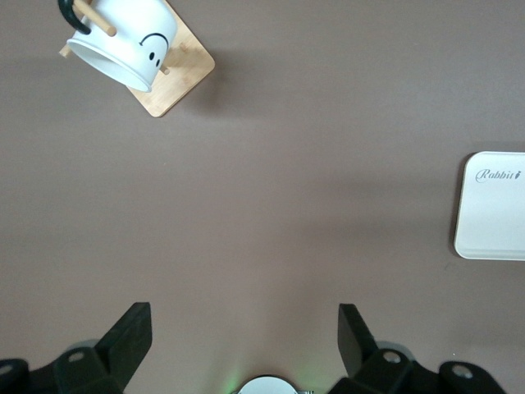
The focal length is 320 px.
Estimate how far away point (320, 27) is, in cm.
58.8
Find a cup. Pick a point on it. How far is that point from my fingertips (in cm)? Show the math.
Where the fingertips would meet: at (245, 320), depth ≈ 16.4 cm
Cup: at (130, 57), depth ≈ 32.4 cm
Ahead = object depth - fingertip depth = 32.4 - 16.4 = 16.0 cm
Right of the fingertips ≈ -12.8 cm
Down from the fingertips ≈ -20.9 cm
Distance = √(ahead² + right² + down²) = √(16.0² + (-12.8)² + (-20.9)²) = 29.3 cm
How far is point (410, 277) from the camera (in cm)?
67.3
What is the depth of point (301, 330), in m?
0.700
